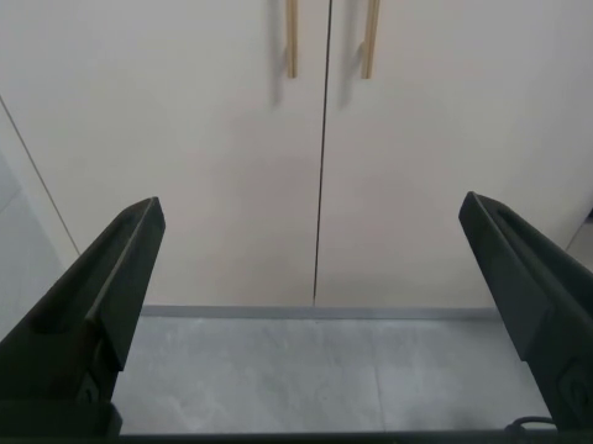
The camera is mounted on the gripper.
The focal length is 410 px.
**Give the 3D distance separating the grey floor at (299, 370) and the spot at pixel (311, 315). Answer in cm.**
11.9

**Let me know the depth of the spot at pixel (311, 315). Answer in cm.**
83.9

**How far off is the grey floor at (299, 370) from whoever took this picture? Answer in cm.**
77.1

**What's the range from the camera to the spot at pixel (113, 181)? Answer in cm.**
55.2

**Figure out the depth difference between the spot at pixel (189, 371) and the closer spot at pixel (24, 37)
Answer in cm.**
34.0

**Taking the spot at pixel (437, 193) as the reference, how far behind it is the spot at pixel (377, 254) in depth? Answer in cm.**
8.6

